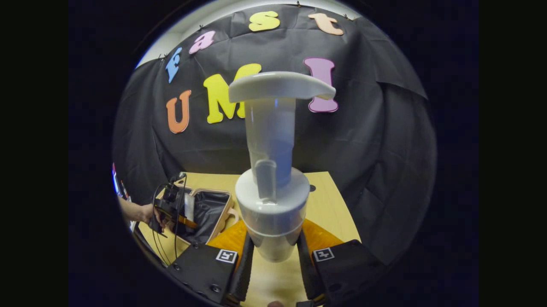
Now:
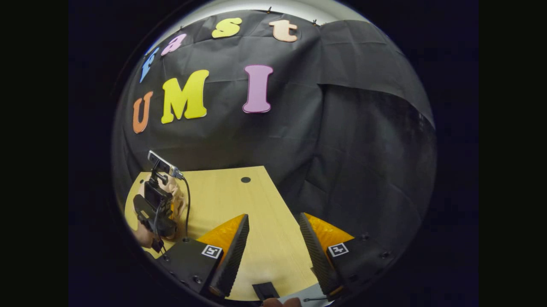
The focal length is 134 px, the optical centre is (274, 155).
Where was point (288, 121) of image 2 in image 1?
[355, 123]
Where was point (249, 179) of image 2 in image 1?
[314, 187]
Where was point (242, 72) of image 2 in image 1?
[301, 65]
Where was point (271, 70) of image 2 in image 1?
[332, 64]
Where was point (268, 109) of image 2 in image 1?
[336, 109]
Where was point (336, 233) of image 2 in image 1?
on the gripper
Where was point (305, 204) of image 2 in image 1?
[361, 213]
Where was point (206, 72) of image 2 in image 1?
[257, 66]
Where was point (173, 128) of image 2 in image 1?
[223, 129]
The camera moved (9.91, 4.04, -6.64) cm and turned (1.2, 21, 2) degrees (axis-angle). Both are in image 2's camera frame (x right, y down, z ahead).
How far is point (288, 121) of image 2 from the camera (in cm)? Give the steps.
Same point in image 1: (355, 123)
Lens distortion: too large to triangulate
Depth by eye ≈ 81.3 cm
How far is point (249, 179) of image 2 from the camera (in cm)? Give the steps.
Same point in image 1: (314, 187)
Lens distortion: too large to triangulate
Depth by eye ≈ 70.1 cm
